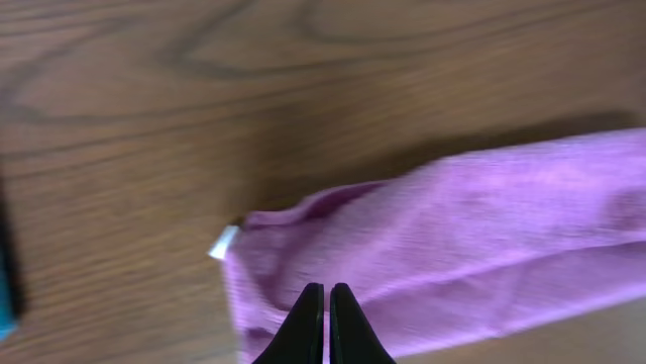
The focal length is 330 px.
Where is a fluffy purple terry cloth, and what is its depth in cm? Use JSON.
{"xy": [482, 247], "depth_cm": 20.4}
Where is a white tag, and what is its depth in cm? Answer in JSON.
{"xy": [229, 231], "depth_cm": 20.5}
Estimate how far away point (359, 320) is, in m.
0.07
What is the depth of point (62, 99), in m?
0.21
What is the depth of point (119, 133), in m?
0.21
